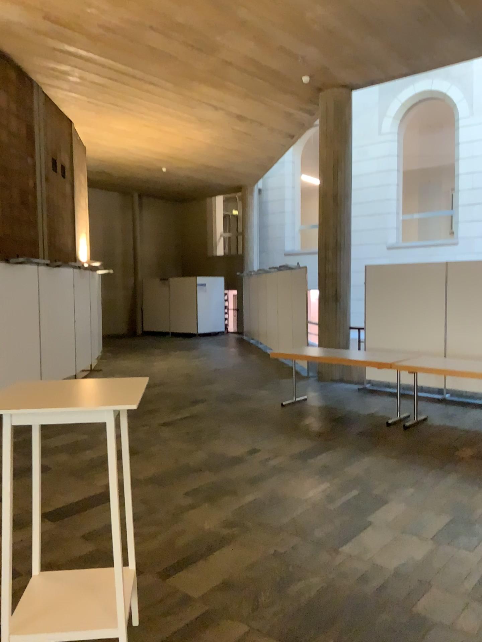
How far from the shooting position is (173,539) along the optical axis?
3350mm

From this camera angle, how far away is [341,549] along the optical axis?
322 cm

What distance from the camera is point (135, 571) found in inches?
117

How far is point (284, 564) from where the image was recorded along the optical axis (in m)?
3.06

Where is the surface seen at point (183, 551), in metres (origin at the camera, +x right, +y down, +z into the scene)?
(-0.34, 1.42, 3.19)

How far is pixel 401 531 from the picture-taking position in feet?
11.3

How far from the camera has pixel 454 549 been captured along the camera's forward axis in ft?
10.6

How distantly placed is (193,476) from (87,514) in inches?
38.6

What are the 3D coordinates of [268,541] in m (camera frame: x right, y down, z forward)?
(0.18, 1.41, 3.32)

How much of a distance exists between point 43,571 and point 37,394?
1162mm

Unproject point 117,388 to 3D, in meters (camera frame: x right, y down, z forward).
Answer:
(-0.51, 0.31, 2.24)

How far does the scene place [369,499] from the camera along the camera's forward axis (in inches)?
156

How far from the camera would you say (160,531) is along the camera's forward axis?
11.3 ft

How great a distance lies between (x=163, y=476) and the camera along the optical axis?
4453 mm
